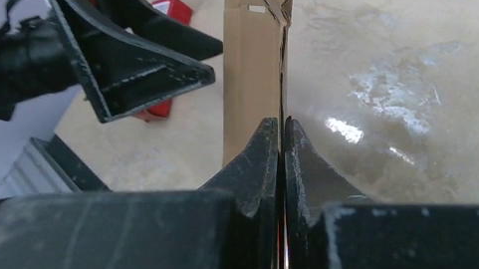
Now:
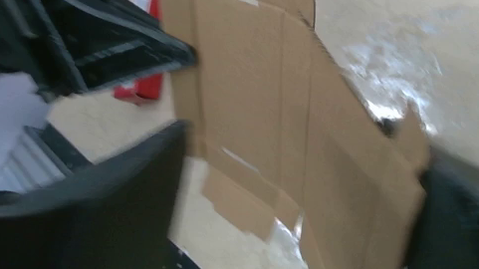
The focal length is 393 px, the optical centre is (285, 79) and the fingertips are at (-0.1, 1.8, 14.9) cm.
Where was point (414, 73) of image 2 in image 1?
[415, 101]
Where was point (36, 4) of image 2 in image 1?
[68, 32]
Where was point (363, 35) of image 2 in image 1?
[368, 64]
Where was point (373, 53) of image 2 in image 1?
[377, 82]
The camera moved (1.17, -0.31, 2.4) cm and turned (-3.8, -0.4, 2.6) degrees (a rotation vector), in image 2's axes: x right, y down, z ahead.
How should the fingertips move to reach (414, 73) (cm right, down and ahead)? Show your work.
Match in image 1: (415, 101)
Lens distortion: small
Corrected for the turn = (415, 101) rotated by (3.8, 0.4, -2.6) degrees = (418, 69)
Disparity in x = 418 − 414 = 4 px, too small to triangulate
Depth ≈ 35.4 cm
Right of the camera = (x − centre x) × depth / focal length = (414 − 285) × 35.4 / 393 = 11.6 cm
Down from the camera = (y − centre y) × depth / focal length = (73 − 79) × 35.4 / 393 = -0.5 cm
From the fingertips = (right, down, depth) − fingertips = (11.6, -0.5, 35.4) − (-0.1, 1.8, 14.9) = (11.7, -2.3, 20.5) cm
Between the fingers? no
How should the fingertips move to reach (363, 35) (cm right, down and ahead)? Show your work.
Match in image 1: (368, 64)
Lens distortion: small
Corrected for the turn = (368, 64) rotated by (3.8, 0.4, -2.6) degrees = (370, 34)
Disparity in x = 370 − 363 = 7 px, too small to triangulate
Depth ≈ 39.5 cm
Right of the camera = (x − centre x) × depth / focal length = (363 − 285) × 39.5 / 393 = 7.8 cm
Down from the camera = (y − centre y) × depth / focal length = (35 − 79) × 39.5 / 393 = -4.4 cm
From the fingertips = (right, down, depth) − fingertips = (7.8, -4.4, 39.5) − (-0.1, 1.8, 14.9) = (7.9, -6.2, 24.6) cm
Between the fingers? no
